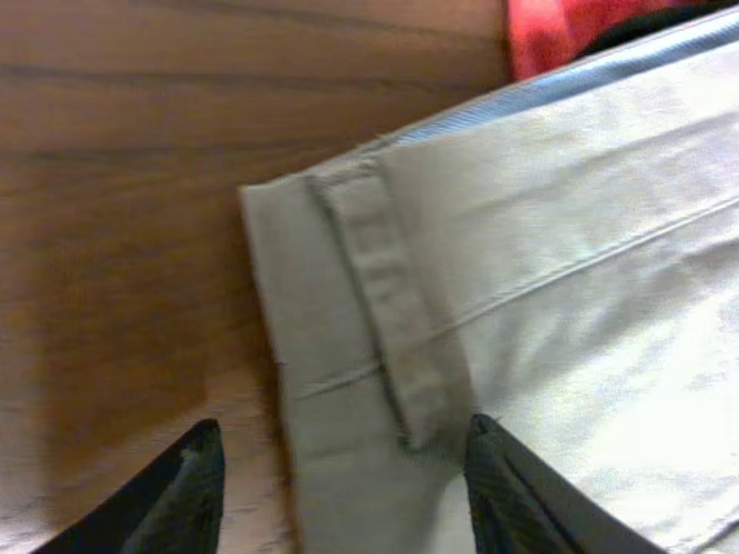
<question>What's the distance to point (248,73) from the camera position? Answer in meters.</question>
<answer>0.110 m.</answer>
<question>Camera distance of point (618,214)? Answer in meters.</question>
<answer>0.111 m.</answer>
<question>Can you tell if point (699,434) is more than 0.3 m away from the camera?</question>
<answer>No.</answer>
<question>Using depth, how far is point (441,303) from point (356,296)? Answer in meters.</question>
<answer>0.017 m.</answer>
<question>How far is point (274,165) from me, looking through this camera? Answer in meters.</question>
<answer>0.113 m.</answer>
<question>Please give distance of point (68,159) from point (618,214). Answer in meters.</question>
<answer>0.114 m.</answer>
